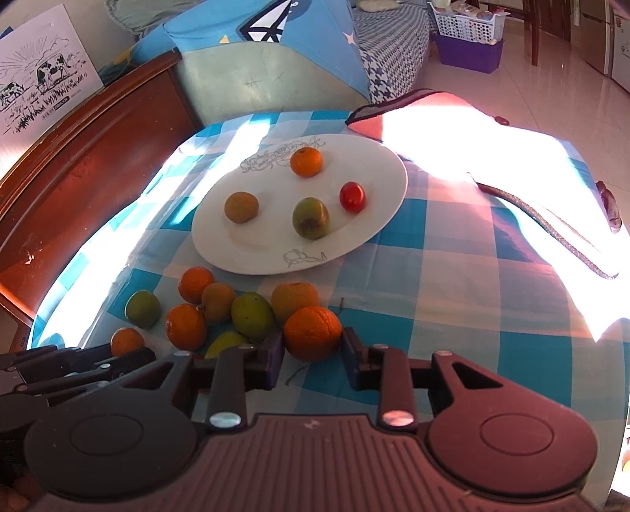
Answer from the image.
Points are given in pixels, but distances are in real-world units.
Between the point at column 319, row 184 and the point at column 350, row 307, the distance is 0.136 meters.
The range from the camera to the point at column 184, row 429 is 0.050 meters.
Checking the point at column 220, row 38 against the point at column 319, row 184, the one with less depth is the point at column 319, row 184.
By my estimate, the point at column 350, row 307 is 0.188 meters from the camera.
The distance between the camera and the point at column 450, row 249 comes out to 0.197 meters.
